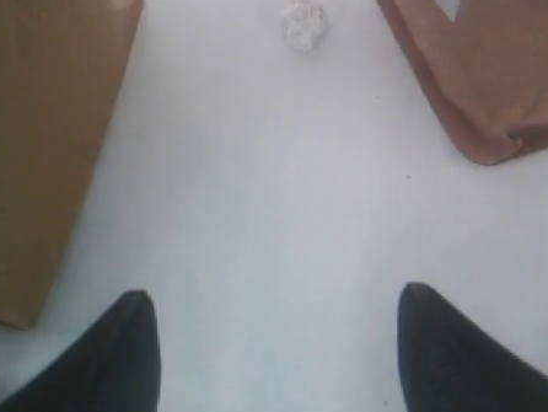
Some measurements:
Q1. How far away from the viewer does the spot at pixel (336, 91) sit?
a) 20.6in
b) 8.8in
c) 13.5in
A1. b

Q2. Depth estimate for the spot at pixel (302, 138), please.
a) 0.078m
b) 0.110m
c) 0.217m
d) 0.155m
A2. c

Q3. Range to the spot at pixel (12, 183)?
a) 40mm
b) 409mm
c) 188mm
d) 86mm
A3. c

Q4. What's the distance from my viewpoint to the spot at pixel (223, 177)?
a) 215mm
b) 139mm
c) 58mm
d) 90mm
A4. a

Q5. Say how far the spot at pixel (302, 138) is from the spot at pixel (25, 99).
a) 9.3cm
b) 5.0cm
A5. a

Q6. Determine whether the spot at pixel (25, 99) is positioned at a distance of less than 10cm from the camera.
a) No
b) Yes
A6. a

